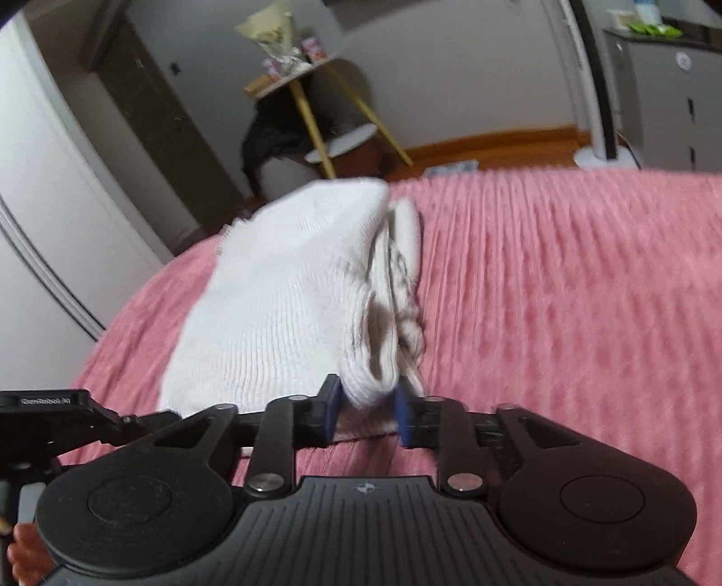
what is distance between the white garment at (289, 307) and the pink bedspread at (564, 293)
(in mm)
Roughly 187 mm.

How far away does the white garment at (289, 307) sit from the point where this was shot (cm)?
Roughly 23.5 cm.

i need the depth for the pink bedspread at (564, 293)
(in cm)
Roughly 18.6 cm.

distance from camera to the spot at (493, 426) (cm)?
Roughly 8.4 cm.

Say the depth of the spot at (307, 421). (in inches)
Roughly 3.7 in.

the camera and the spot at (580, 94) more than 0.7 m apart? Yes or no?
Yes.

